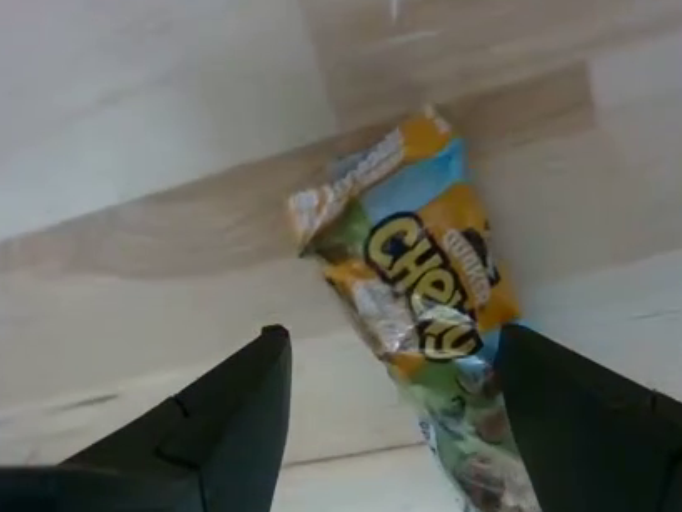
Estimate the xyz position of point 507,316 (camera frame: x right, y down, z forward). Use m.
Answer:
(0.033, 0.012, 0.108)

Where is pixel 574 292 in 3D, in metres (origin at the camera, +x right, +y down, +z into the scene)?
(0.051, 0.008, 0.118)

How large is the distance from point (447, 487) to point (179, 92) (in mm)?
120

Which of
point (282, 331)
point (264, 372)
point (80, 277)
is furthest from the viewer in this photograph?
point (80, 277)

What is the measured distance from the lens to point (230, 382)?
79mm

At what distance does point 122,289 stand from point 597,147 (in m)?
0.108

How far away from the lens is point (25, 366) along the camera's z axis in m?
0.141

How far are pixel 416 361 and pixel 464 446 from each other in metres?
0.023

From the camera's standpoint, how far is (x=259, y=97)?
10.6 cm

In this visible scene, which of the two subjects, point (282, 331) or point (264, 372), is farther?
point (282, 331)

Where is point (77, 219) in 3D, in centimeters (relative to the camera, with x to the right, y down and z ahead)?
(-5.8, -0.8, 12.1)

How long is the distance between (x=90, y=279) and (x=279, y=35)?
0.071 meters

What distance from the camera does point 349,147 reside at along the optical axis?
108mm

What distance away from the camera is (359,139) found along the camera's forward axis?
10.7cm

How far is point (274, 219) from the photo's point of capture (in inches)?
4.61

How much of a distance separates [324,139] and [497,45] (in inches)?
1.44

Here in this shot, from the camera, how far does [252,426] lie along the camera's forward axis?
0.076 m

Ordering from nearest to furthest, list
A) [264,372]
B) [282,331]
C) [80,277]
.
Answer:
[264,372]
[282,331]
[80,277]

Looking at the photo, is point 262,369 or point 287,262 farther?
point 287,262

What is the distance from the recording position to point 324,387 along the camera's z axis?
136 millimetres

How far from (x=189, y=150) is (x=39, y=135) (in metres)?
0.032

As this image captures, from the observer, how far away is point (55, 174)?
0.384 ft
